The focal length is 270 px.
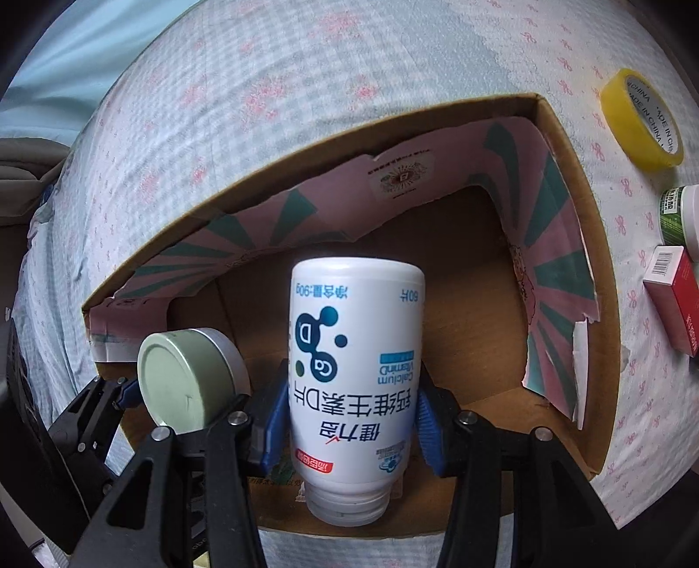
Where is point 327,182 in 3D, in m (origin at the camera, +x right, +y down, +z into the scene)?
(-0.008, -0.043, 0.093)

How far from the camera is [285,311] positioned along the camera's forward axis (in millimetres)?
192

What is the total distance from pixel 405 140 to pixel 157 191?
277 millimetres

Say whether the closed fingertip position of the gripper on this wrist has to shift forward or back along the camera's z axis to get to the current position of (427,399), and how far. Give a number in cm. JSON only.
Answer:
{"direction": "back", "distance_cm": 4.0}

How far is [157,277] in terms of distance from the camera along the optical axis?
0.139 metres

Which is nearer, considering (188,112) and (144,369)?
(144,369)

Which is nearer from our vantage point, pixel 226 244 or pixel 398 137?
pixel 398 137

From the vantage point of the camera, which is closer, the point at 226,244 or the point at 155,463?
the point at 155,463

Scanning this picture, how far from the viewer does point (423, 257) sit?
0.163 meters

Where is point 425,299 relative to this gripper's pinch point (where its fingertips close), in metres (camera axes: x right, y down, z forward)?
(0.047, -0.036, 0.038)

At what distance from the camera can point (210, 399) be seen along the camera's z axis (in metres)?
0.117

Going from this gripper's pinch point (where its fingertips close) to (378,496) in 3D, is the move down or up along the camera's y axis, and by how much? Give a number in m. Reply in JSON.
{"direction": "down", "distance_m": 0.044}

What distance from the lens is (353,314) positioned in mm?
79

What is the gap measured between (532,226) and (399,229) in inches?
3.28

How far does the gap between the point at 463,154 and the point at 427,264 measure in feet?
0.257

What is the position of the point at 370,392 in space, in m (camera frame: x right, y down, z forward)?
(0.006, 0.029, 0.080)

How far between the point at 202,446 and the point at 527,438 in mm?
108

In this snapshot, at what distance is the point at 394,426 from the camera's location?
0.277 ft

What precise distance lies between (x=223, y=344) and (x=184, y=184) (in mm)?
177

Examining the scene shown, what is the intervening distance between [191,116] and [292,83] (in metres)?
0.123

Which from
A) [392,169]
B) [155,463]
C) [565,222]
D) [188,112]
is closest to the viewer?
[155,463]

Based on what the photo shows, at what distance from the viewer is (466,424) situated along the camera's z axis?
0.073 metres

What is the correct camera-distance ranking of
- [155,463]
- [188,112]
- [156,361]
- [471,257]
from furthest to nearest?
[188,112]
[471,257]
[156,361]
[155,463]

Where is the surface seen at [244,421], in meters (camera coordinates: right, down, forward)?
(-0.034, 0.040, 0.075)

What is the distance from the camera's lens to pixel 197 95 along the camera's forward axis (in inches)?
7.52

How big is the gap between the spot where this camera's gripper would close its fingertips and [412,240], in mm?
89

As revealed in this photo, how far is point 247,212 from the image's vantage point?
9.9 cm
